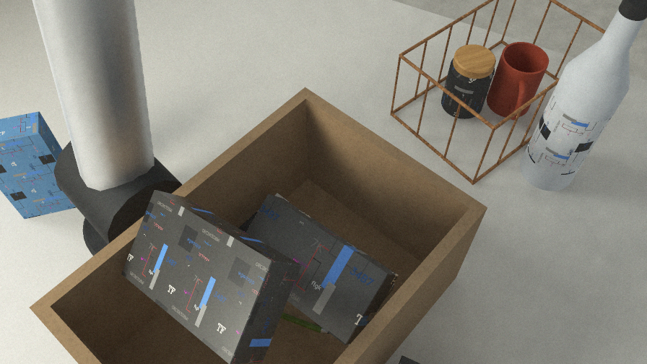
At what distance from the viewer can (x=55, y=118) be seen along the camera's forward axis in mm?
890

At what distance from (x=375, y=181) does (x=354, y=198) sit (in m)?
0.074

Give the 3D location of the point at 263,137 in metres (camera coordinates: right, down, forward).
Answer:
(-0.069, -0.051, 0.661)

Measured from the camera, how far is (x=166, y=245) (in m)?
0.544

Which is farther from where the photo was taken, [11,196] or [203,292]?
[11,196]

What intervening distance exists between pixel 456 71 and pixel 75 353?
610 mm

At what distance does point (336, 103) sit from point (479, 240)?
311 mm

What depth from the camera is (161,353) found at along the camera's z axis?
67.7 cm

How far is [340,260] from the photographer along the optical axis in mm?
605

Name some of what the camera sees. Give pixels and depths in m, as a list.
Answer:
- mug [515, 81]: 0.832 m
- box [30, 166]: 0.707 m
- jar [469, 79]: 0.821 m

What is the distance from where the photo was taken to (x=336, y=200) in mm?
801

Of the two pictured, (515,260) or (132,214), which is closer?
(132,214)

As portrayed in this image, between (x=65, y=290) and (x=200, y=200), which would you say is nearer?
(x=65, y=290)

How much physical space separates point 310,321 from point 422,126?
1.174 ft

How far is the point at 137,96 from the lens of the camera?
1.854 ft

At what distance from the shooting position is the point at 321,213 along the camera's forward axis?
0.789 meters

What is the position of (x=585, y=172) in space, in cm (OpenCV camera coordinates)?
(38.3, -1.4, 83.4)

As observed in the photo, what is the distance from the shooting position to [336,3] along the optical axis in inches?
41.32
